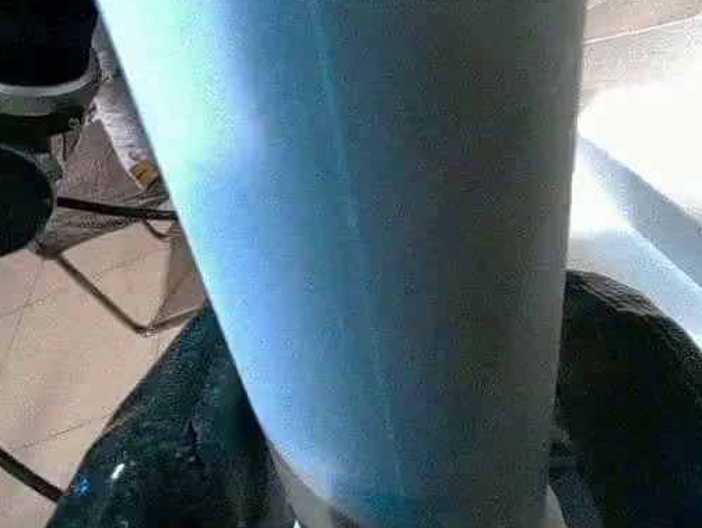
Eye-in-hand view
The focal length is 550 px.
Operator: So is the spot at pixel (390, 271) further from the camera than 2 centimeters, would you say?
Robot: yep
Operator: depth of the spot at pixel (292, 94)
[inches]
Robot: roughly 1.7 inches
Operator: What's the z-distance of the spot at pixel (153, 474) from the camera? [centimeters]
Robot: roughly 6.0 centimeters
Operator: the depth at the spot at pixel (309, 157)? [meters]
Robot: roughly 0.046 meters
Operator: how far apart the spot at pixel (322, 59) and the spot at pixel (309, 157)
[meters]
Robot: roughly 0.008 meters
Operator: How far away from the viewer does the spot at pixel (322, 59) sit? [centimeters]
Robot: roughly 4.2 centimeters
